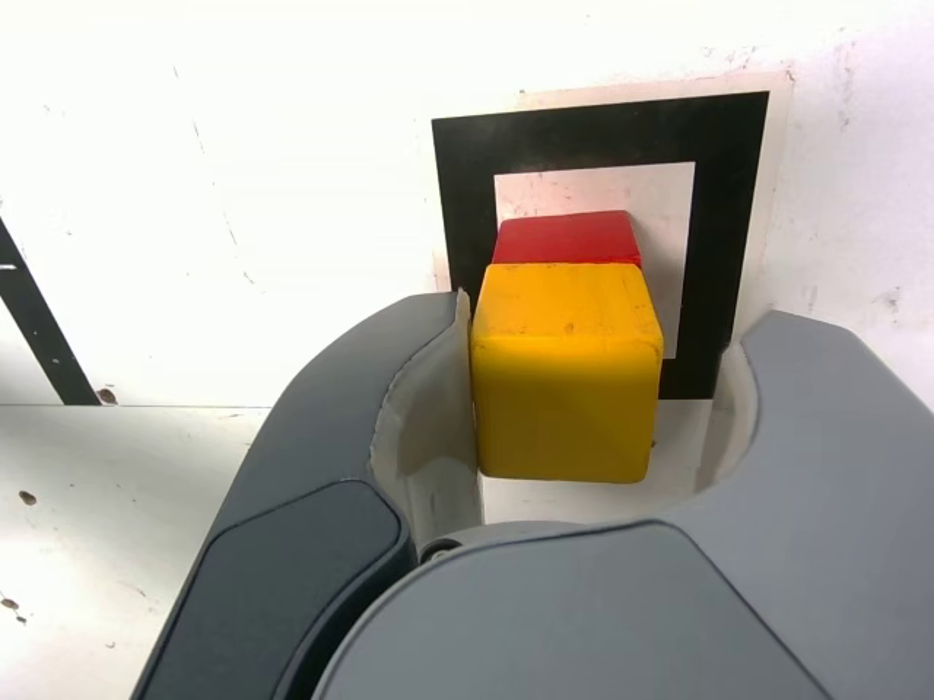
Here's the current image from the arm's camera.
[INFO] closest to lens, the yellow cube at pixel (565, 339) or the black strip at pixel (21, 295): The yellow cube.
